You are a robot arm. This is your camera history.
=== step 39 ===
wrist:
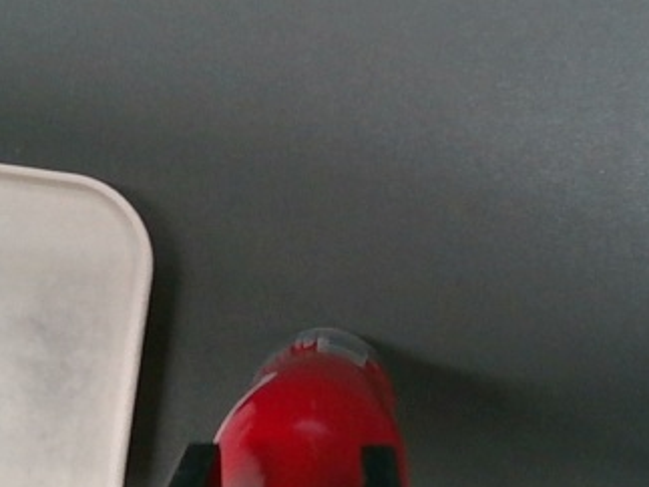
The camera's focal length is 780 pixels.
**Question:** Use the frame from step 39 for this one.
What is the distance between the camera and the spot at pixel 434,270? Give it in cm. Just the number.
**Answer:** 29.8

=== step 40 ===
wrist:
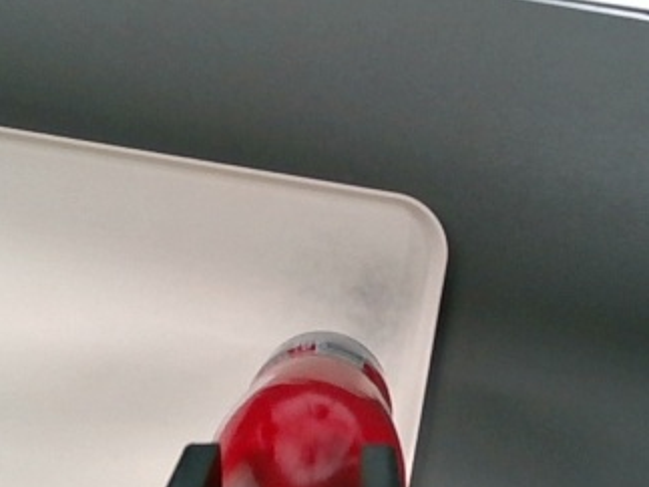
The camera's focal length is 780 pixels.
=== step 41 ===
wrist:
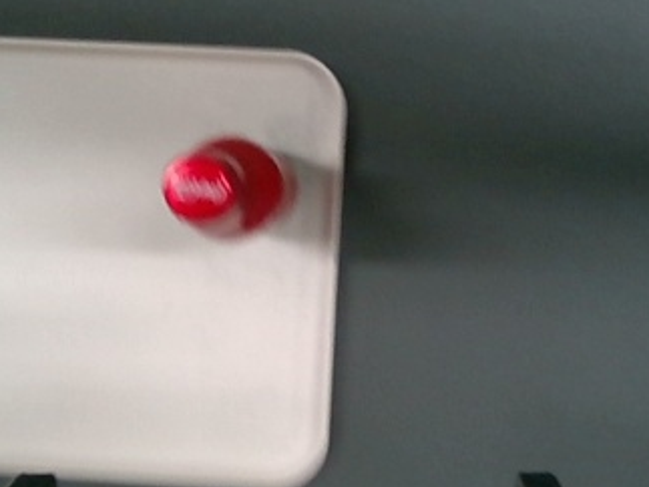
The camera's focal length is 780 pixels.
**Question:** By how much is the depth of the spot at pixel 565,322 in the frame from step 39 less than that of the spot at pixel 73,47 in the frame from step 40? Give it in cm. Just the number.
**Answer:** 18.4

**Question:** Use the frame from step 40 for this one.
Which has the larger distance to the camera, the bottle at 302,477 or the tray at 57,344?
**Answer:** tray

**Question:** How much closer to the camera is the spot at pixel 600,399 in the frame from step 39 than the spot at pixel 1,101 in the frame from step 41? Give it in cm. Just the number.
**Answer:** 18.2

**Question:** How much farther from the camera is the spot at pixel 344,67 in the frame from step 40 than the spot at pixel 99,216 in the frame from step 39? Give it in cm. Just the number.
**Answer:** 16.8

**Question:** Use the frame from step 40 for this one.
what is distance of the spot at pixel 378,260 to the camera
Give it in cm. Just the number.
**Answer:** 46.0

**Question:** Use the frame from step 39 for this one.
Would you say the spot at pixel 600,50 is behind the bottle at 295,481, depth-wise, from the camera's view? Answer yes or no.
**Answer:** yes

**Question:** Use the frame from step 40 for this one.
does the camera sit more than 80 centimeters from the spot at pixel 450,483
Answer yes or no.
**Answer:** no

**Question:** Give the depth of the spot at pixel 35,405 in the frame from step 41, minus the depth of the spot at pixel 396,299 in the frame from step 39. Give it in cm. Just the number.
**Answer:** 19.1

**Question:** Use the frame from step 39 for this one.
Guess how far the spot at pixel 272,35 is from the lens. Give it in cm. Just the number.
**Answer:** 29.8

